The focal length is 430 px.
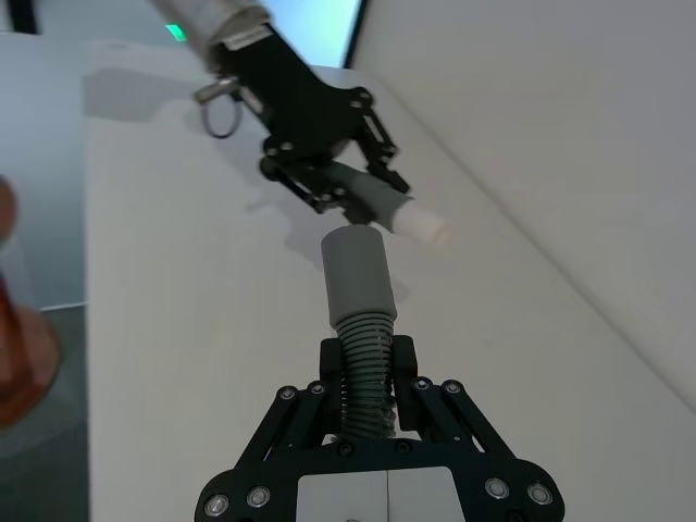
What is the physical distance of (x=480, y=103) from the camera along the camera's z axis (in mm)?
547

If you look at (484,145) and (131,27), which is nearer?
(484,145)

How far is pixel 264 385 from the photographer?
29.3cm

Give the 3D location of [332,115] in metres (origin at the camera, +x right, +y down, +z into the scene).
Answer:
(-0.011, -0.091, 0.267)

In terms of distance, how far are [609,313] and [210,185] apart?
1.441 ft

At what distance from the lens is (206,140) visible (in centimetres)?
46.1

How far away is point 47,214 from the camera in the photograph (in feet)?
3.049

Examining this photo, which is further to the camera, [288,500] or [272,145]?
[272,145]

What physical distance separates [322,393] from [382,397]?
0.87 inches

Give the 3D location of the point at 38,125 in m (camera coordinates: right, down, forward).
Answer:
(-0.579, -0.252, 0.786)

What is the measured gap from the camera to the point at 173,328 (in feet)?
0.994

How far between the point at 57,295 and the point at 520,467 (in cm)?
125.3

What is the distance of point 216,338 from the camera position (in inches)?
12.09

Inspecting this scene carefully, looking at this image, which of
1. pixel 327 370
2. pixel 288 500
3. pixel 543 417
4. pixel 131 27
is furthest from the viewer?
pixel 131 27

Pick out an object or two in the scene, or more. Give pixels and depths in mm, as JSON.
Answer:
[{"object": "bluish-white lit panel", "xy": [310, 26], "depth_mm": 797}]

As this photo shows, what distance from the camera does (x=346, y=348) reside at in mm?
162

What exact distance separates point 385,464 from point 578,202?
445 millimetres

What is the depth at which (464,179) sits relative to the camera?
22.37 inches
